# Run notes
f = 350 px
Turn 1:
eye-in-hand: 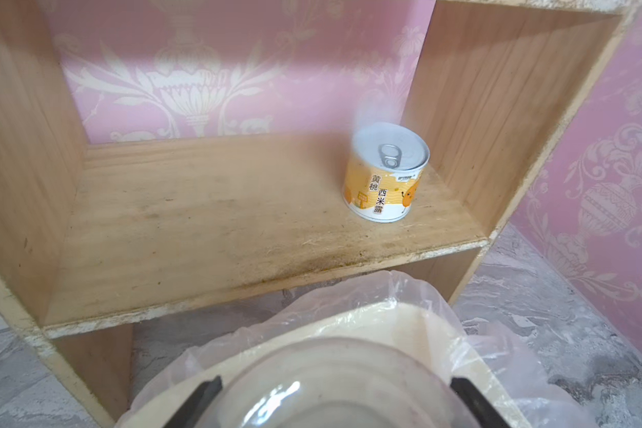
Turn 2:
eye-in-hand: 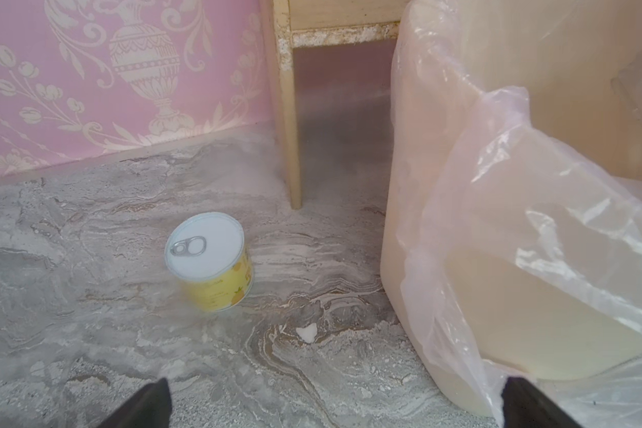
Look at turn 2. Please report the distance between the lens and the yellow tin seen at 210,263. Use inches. Measured from the camera, the yellow tin seen at 210,263 is 12.8 inches away.
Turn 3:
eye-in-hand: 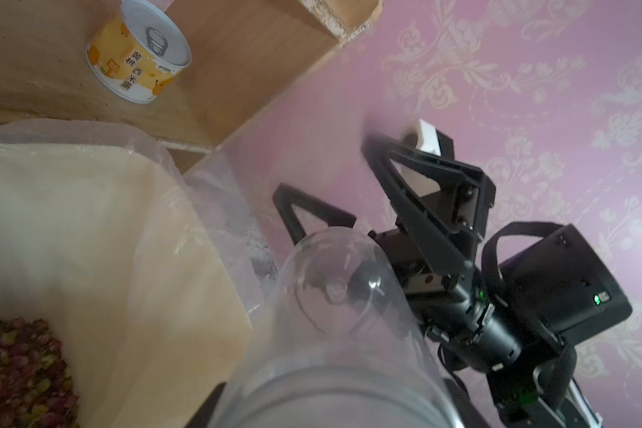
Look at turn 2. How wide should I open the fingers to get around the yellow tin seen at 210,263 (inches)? The physical width of the yellow tin seen at 210,263 comes out to 2.7 inches.
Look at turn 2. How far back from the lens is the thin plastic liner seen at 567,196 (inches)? The thin plastic liner seen at 567,196 is at a depth of 4.3 inches.
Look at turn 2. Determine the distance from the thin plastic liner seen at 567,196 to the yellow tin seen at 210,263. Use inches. A string stretched from the thin plastic liner seen at 567,196 to the yellow tin seen at 210,263 would measure 11.6 inches.
